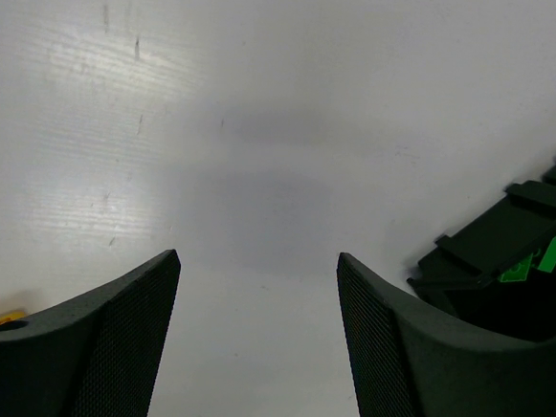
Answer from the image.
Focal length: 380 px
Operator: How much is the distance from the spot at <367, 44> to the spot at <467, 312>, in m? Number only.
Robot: 0.308
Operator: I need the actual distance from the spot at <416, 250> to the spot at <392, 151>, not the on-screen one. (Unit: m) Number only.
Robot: 0.108
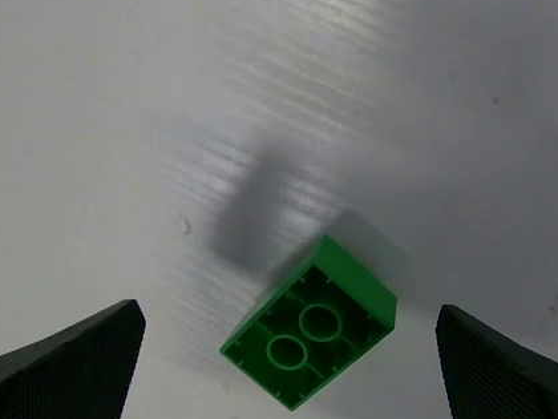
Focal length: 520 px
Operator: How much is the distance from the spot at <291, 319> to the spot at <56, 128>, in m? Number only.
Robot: 0.101
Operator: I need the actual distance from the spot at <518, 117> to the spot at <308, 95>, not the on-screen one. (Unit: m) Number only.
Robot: 0.059
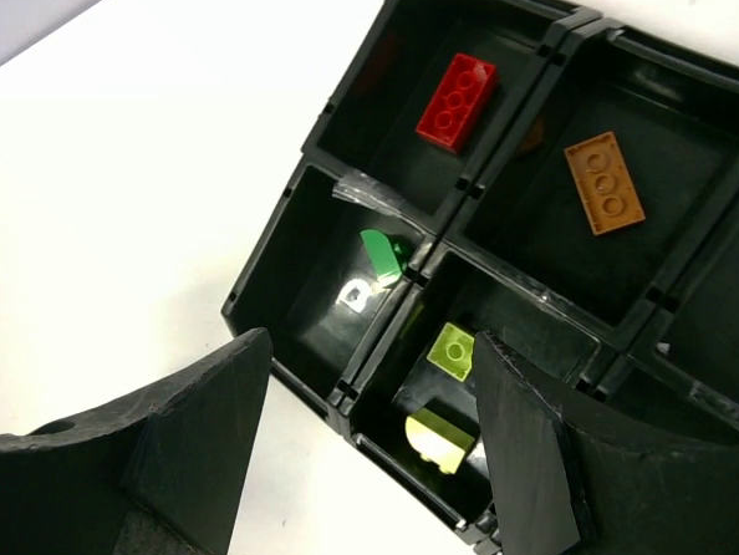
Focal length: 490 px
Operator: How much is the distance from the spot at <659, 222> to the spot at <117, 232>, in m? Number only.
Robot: 0.518
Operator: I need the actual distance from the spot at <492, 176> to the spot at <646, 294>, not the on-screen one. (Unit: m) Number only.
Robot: 0.106
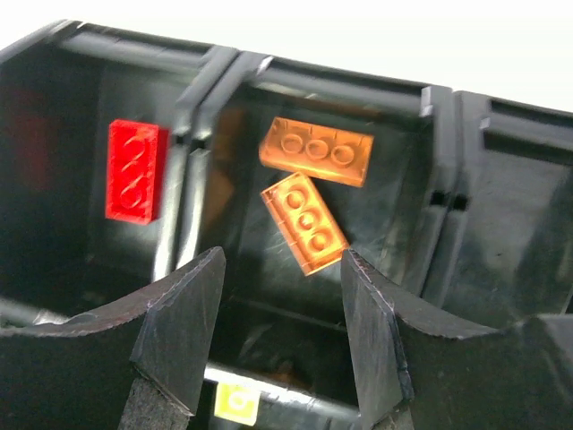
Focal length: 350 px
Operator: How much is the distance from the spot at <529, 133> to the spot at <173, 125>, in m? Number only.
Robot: 0.175
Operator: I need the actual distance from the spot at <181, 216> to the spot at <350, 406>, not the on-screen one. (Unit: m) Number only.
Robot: 0.128
